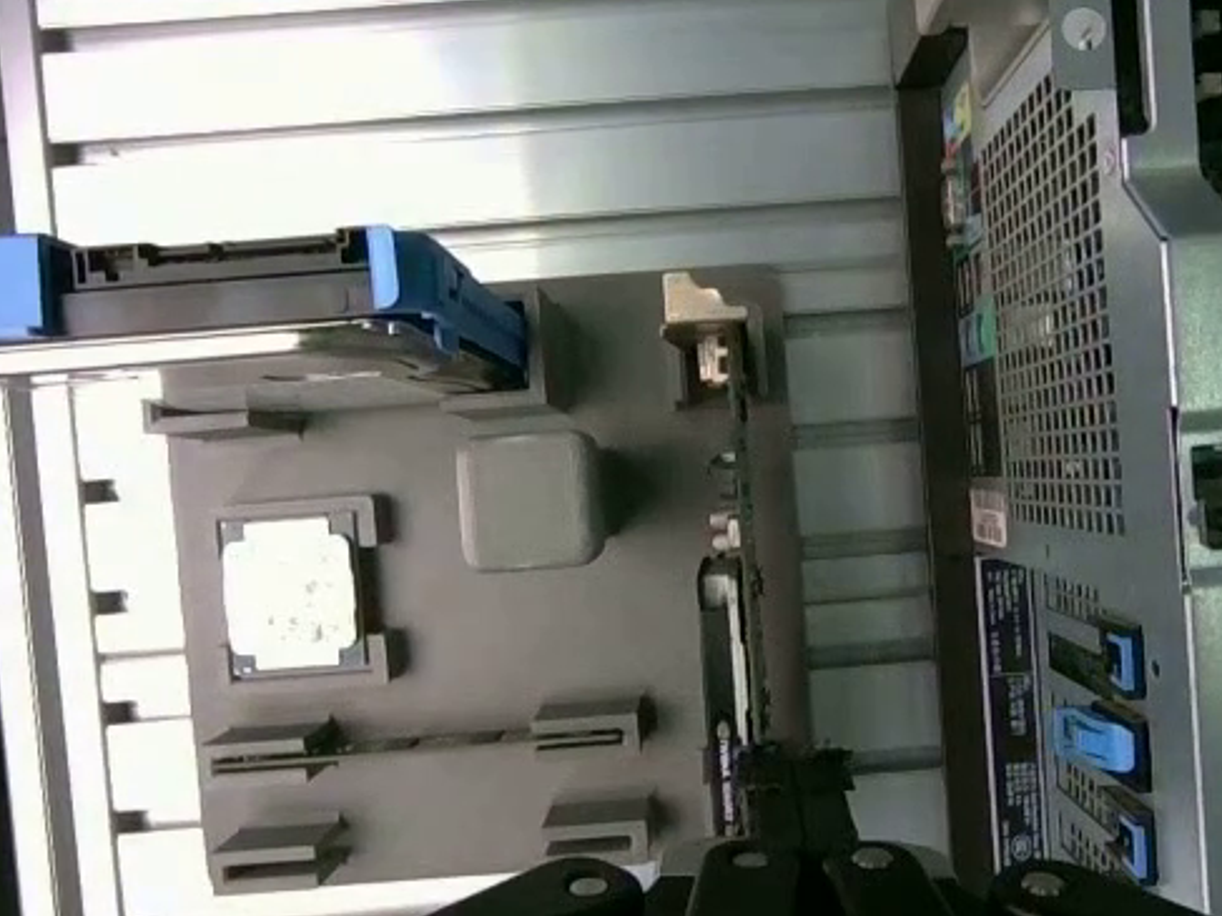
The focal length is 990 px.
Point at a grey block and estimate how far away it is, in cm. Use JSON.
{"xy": [525, 485], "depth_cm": 20.7}
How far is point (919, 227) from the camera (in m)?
0.337
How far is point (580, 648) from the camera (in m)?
0.349
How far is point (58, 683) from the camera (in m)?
0.355
